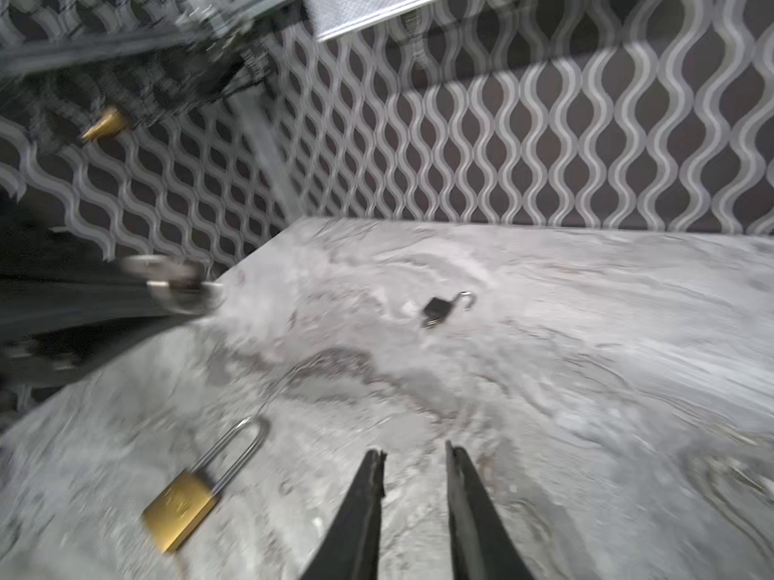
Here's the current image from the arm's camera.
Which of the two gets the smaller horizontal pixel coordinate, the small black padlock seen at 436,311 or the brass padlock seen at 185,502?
the brass padlock
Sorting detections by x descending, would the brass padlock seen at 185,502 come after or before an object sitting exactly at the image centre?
after
